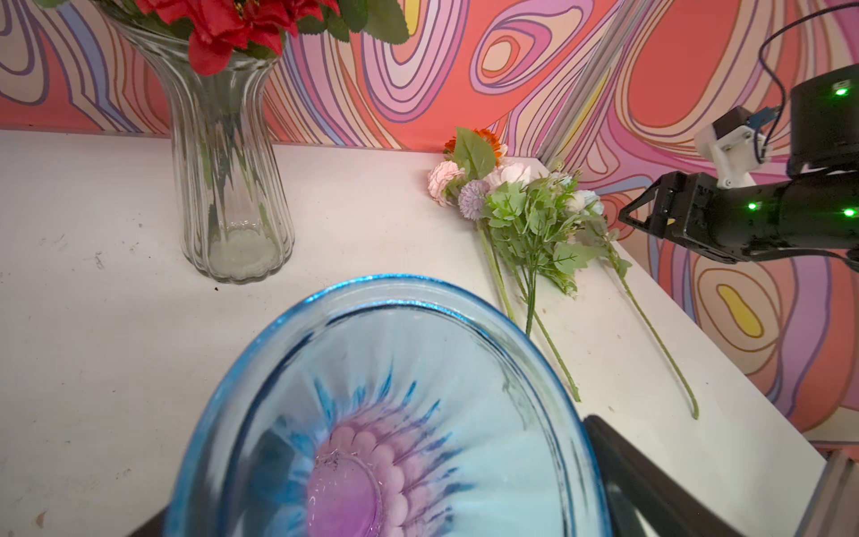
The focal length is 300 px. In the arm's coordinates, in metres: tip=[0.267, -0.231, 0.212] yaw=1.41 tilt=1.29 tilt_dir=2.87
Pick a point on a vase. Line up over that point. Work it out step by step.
Vase: at (237, 224)
Going straight down, the gripper lands at: (343, 527)
Error right in the picture ≈ -0.145 m
Error up in the picture ≈ 0.190 m
Picture right, in the arm's axes = (cos(yaw), sin(yaw)) = (cos(1.41), sin(1.41)) = (0.160, 0.987)
Picture up, in the arm's axes = (-sin(yaw), cos(yaw)) = (-0.987, 0.160)
Move = error right * picture right + error up * picture up = -0.145 * (0.160, 0.987) + 0.190 * (-0.987, 0.160) = (-0.211, -0.113) m
Target = tip + move = (0.267, -0.231) + (-0.211, -0.113) = (0.056, -0.344) m
Length of the move = sqrt((-0.211)^2 + (-0.113)^2) = 0.239 m
Lined up to begin with (within 0.02 m)? 0.239 >= 0.02, so no
